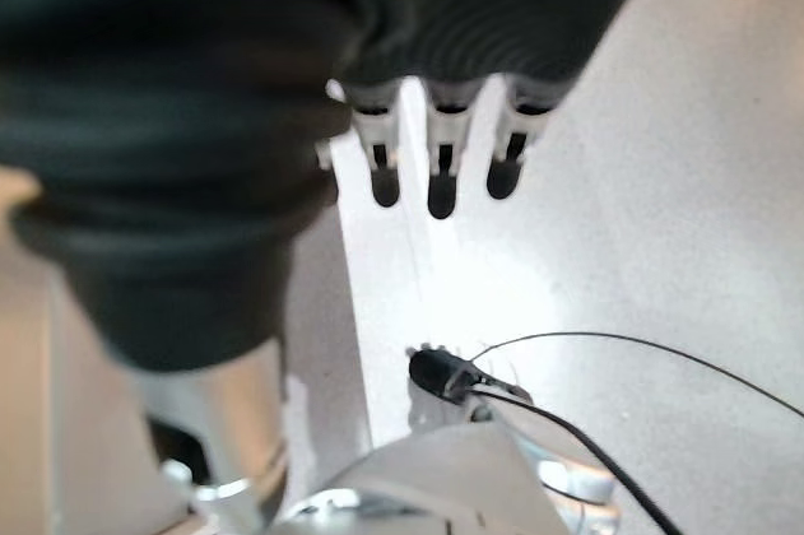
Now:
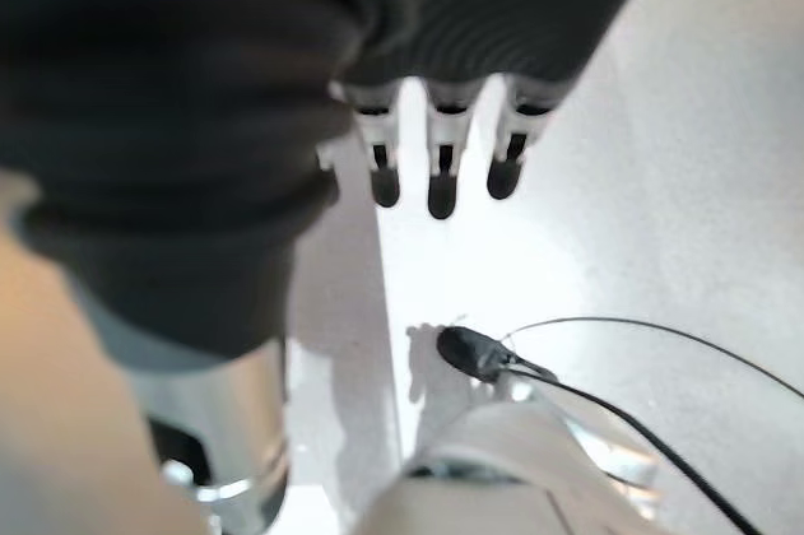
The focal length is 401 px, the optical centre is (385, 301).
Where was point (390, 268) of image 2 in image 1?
[360, 294]
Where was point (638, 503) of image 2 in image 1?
[593, 522]
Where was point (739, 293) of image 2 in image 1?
[701, 300]
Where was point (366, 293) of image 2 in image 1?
[337, 321]
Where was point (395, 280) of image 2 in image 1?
[365, 307]
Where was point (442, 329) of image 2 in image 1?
[414, 353]
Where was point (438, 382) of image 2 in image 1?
[412, 408]
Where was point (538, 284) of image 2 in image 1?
[506, 303]
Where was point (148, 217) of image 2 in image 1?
on the gripper
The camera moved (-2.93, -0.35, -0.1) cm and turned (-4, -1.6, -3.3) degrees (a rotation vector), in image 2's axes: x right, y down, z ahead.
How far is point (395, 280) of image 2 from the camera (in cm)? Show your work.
In image 1: (365, 307)
Lens distortion: small
With the camera's turn undone = (365, 307) rotated by (4, 1.6, 3.3) degrees = (377, 278)
Parallax in x = 377 - 395 = -18 px
Pixels from centre = 377 - 385 = -8 px
Depth = (focal length · move right - pixels from centre · move ahead) / parallax = (401 · (-2.93) - (-8) · (-0.1)) / (-18) = (-1174.93 - 0.8) / (-18) = -1175.73 / (-18) = 65.3 cm
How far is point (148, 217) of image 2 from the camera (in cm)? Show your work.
In image 1: it moves with the camera, so can't triangulate
Depth ≈ 5.4 cm
